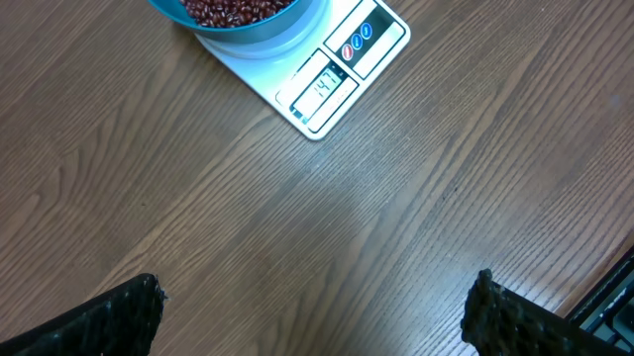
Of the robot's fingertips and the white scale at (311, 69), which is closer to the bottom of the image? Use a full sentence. The robot's fingertips are closer to the bottom edge than the white scale at (311, 69).
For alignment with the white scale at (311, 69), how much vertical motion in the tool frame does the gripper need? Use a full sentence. In the gripper's frame, the white scale at (311, 69) sits relative to its pointing line, up or down, at 2.9 centimeters up.
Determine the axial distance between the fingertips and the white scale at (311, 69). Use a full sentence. The gripper's remaining advance to be level with the white scale at (311, 69) is 26.6 centimeters.
